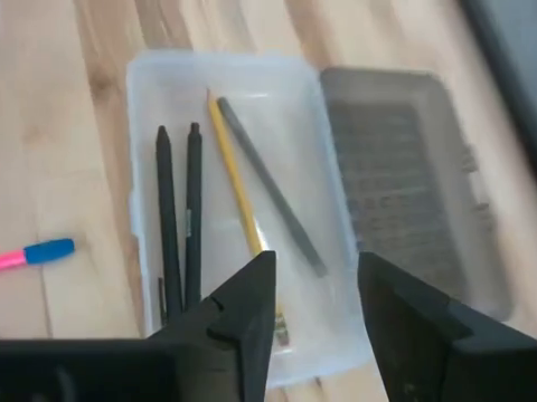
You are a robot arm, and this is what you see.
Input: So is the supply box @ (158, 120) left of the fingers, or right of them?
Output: left
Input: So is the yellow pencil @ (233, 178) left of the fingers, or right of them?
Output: left
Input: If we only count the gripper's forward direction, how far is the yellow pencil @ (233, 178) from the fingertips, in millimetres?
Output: 151
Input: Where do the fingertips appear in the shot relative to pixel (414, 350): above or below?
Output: above
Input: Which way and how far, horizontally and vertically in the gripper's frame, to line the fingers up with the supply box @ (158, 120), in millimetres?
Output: 101 to the left, then 20 up
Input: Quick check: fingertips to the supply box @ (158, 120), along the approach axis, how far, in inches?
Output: 6.6
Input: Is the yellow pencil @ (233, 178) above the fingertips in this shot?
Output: yes
